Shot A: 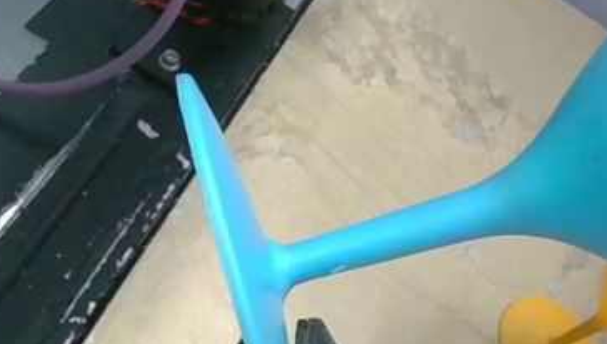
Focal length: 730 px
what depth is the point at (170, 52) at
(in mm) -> 460
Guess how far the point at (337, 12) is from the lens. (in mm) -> 571
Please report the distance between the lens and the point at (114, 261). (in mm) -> 382
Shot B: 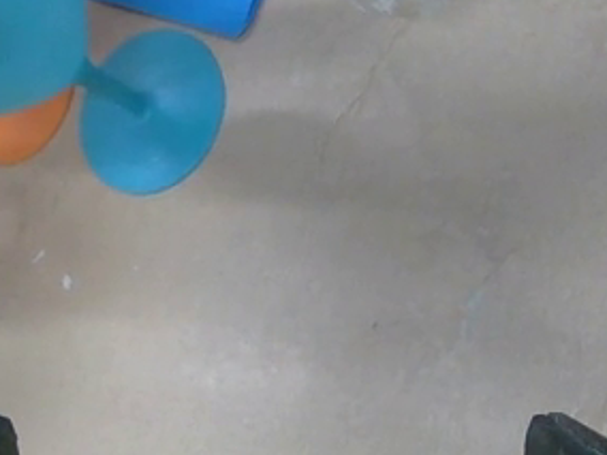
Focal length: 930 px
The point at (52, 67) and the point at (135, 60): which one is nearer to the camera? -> point at (52, 67)
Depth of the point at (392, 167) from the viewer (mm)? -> 362
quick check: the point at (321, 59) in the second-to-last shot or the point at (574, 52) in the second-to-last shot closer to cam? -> point at (321, 59) in the second-to-last shot
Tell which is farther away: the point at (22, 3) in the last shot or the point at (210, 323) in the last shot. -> point at (210, 323) in the last shot
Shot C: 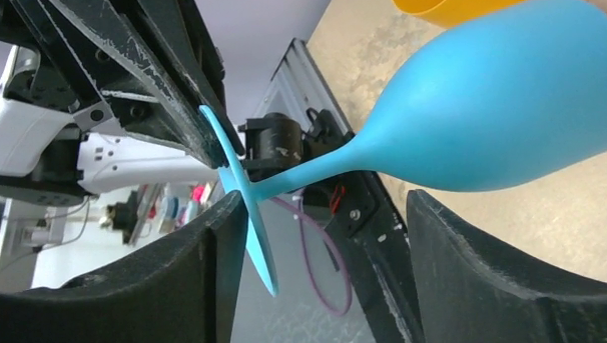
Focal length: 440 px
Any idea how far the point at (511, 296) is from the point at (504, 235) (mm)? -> 369
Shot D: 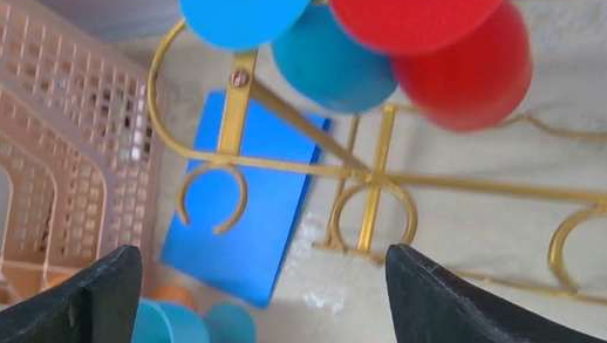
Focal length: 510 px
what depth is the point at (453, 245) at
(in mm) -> 509
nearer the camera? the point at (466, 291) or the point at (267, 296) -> point at (466, 291)
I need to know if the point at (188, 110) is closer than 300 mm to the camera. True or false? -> false
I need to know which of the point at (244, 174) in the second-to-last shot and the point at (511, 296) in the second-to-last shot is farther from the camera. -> point at (244, 174) in the second-to-last shot
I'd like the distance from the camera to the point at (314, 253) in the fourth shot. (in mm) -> 557
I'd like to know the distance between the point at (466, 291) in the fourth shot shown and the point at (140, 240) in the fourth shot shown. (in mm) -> 569
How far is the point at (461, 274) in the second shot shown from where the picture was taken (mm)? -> 341
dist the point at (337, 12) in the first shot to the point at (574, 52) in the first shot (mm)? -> 238
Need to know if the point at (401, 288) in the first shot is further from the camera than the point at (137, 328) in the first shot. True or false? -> true
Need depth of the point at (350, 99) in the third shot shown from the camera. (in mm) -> 628
